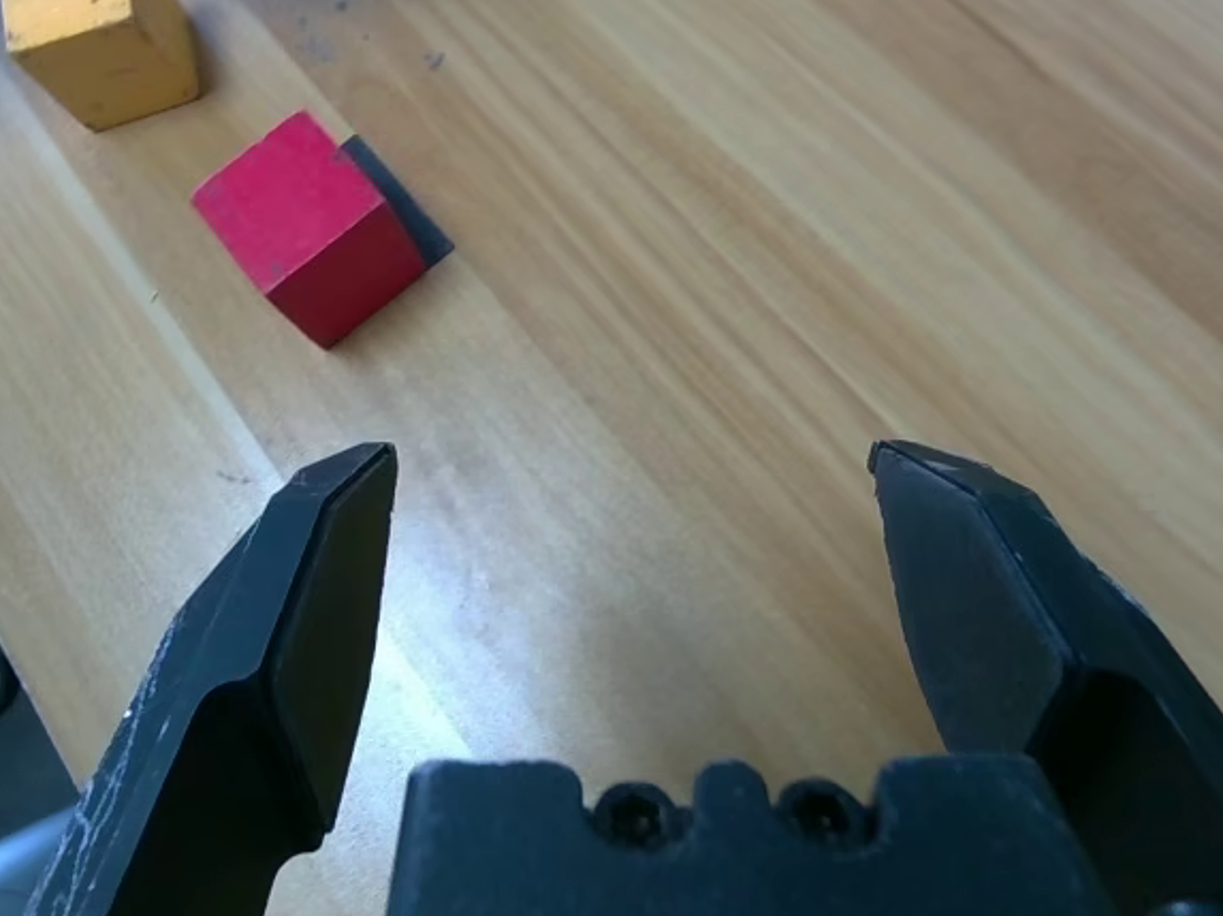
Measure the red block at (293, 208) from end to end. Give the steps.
Actual size ≈ 5.4 cm
Opposite edges: (246, 149), (375, 311)
Size in pixels = sqrt((375 - 246)^2 + (311 - 149)^2) = 207 px
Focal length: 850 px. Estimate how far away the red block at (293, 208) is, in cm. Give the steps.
Depth = focal length * actual size / size in pixels = 850 * 5.4 / 207 = 22.2 cm
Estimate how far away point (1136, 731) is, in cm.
7.4
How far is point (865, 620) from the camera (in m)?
0.209
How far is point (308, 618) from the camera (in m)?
0.086
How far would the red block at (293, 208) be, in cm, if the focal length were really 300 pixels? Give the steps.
Depth = focal length * actual size / size in pixels = 300 * 5.4 / 207 = 7.8 cm
